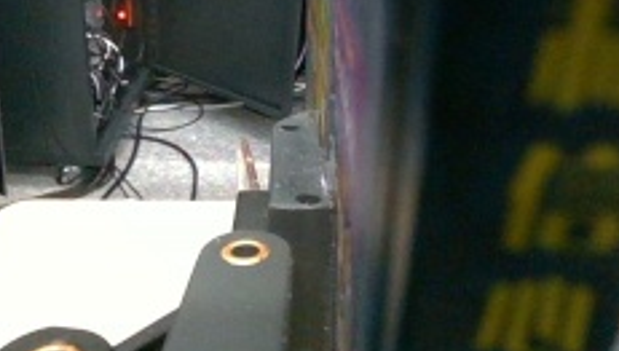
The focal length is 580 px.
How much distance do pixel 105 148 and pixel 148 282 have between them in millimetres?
1227

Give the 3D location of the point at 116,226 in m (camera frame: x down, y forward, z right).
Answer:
(0.036, 0.416, -0.139)

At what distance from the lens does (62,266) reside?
14.88 inches

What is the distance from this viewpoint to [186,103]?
197.7 cm

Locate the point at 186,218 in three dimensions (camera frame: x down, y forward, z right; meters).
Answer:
(0.031, 0.430, -0.091)

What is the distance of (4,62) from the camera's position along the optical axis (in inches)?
51.06

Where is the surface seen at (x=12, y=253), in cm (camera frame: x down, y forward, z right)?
(5.2, 38.4, -19.8)

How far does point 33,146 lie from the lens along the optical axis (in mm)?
1427

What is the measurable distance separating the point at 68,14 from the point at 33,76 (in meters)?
0.18

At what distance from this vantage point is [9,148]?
1.42 metres

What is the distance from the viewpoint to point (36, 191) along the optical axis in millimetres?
1465

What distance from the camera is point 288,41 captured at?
157.0 cm

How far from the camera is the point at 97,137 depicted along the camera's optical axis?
1493mm

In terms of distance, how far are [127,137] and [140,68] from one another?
25.2 centimetres

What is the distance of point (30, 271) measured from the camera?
1.222 feet
